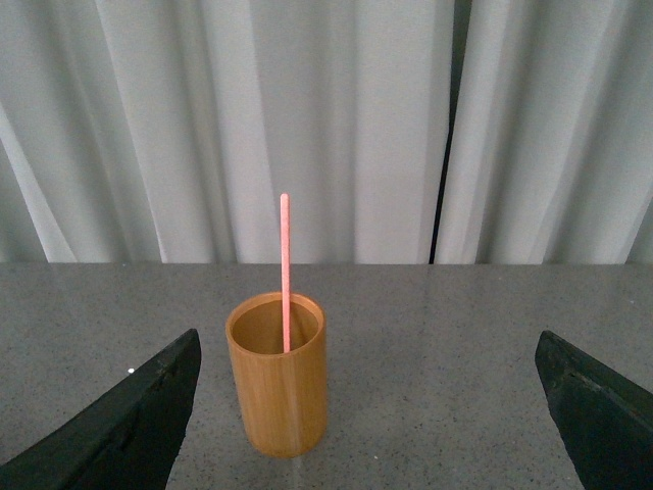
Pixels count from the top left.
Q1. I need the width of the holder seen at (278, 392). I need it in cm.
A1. 7.5 centimetres.

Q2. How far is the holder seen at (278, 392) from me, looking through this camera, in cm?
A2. 31.6 centimetres.

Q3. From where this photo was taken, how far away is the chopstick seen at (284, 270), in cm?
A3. 35.5 centimetres.

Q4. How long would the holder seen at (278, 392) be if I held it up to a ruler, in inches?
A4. 5.8 inches.

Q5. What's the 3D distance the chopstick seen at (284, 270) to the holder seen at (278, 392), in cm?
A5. 10.2 centimetres.

